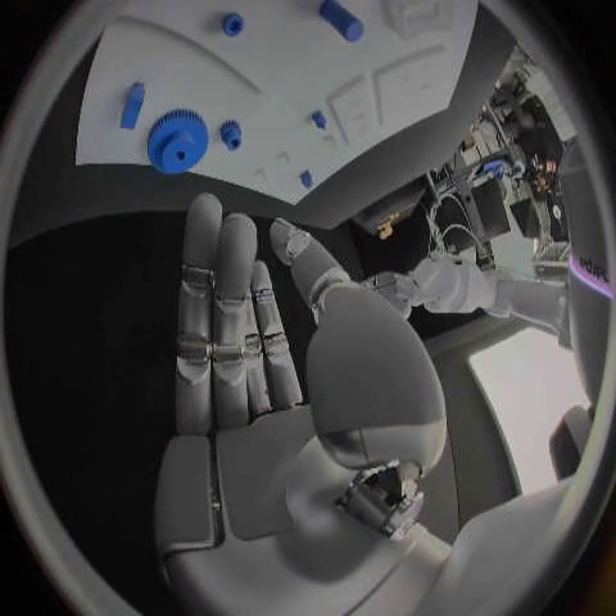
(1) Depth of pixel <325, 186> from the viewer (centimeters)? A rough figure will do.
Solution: 37
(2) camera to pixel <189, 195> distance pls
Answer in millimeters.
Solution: 192
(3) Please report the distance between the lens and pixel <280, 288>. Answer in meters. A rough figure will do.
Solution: 0.97
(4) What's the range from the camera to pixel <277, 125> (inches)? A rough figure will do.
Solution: 6
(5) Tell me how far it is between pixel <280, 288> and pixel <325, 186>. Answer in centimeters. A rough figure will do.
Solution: 64
